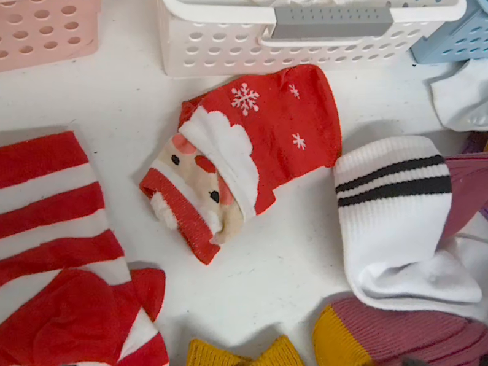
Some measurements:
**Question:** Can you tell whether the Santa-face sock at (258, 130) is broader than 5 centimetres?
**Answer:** Yes.

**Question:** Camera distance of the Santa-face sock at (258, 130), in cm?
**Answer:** 29.2 centimetres.

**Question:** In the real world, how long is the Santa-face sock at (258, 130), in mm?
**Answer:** 156 millimetres.

